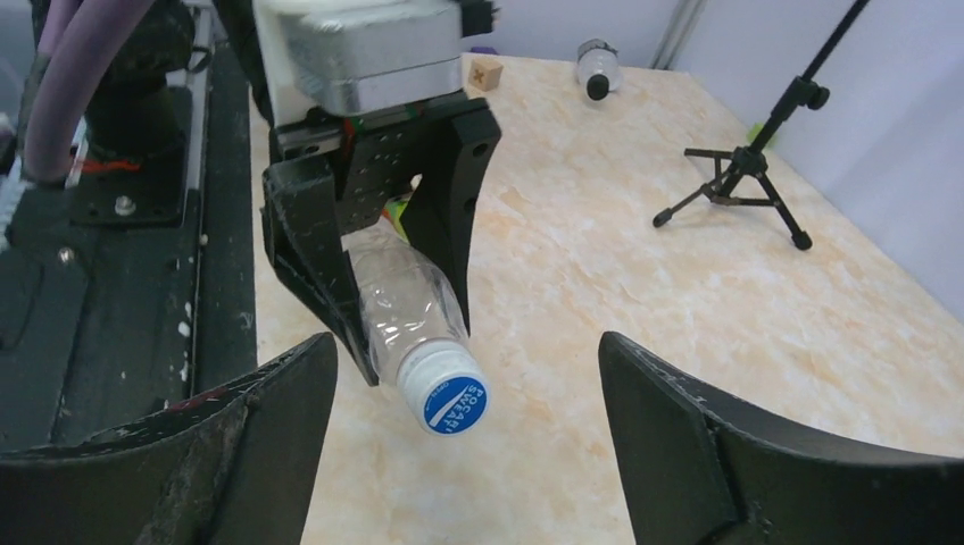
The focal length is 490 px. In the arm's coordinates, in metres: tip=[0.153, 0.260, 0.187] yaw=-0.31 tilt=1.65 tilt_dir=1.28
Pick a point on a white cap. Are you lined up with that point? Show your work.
White cap: pixel (443, 388)
Spot straight below the gripper: (446, 403)
Error right in the image ≈ -0.002 m
Error up in the image ≈ 0.003 m
Image right, in the arm's axes = (cos(yaw), sin(yaw)) = (cos(-0.31), sin(-0.31)) = (0.952, -0.305)
Image up, in the arm's axes = (-sin(yaw), cos(yaw)) = (0.305, 0.952)
Move = error right · image right + error up · image up = -0.002 · (0.952, -0.305) + 0.003 · (0.305, 0.952) = (-0.001, 0.003) m
Target = tip + move = (0.153, 0.260) + (-0.001, 0.003) = (0.152, 0.263) m
Distance to move = √((-0.001)² + 0.003²) = 0.003 m
Lined up (within 0.02 m)? 0.003 < 0.02, so yes
